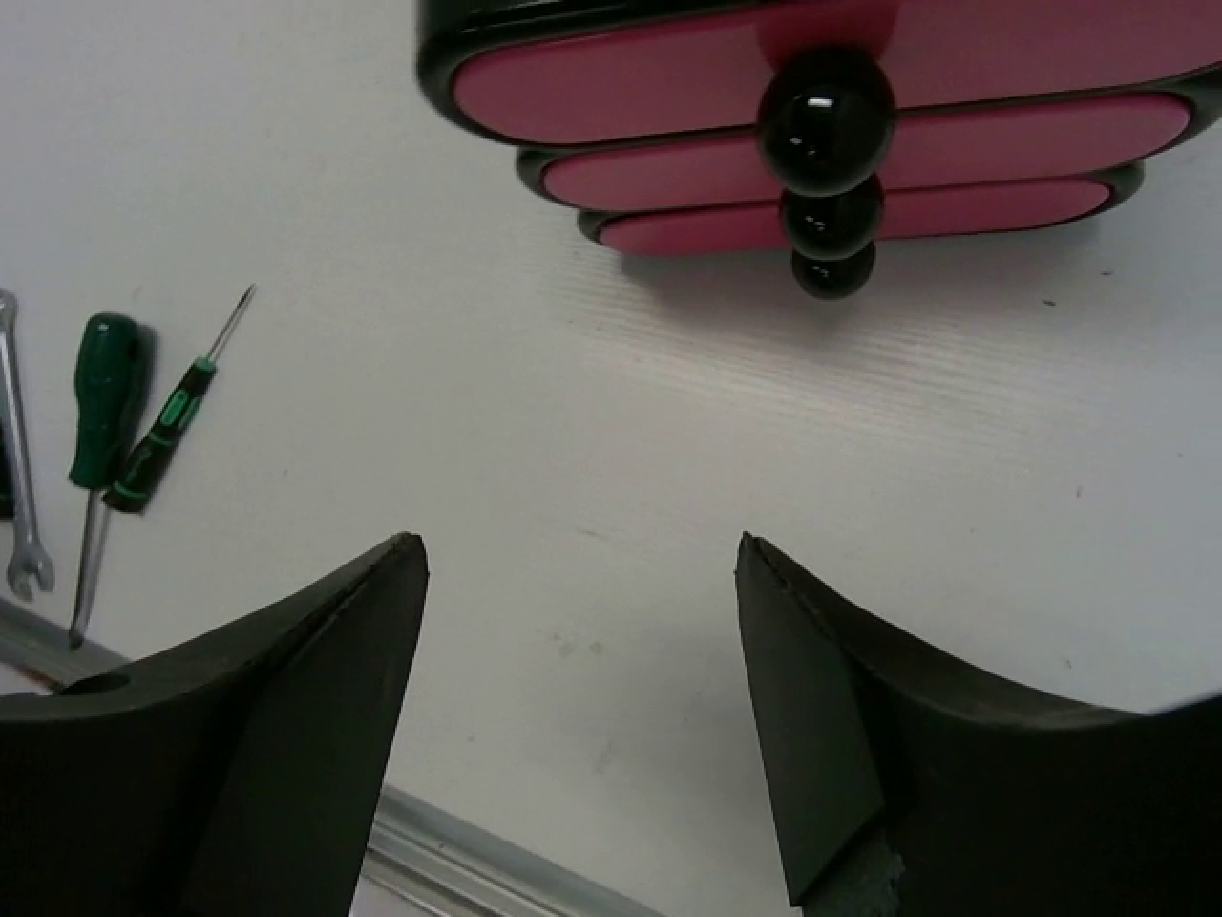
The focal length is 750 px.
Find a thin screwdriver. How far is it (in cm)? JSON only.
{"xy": [134, 488], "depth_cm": 41.0}
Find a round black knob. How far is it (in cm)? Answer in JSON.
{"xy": [825, 132], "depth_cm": 16.0}
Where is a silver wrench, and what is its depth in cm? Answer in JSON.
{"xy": [31, 562], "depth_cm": 44.6}
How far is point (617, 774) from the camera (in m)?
0.340
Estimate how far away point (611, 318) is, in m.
0.338
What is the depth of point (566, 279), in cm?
34.5
